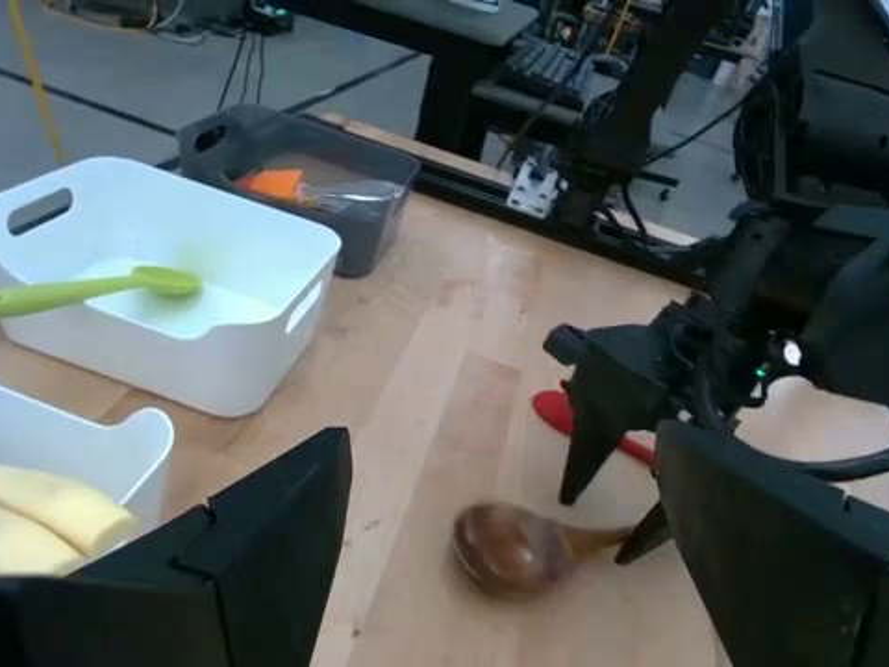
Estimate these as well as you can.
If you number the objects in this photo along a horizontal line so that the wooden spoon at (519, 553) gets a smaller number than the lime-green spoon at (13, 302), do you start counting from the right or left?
right
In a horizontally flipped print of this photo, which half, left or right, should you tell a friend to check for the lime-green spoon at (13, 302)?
right
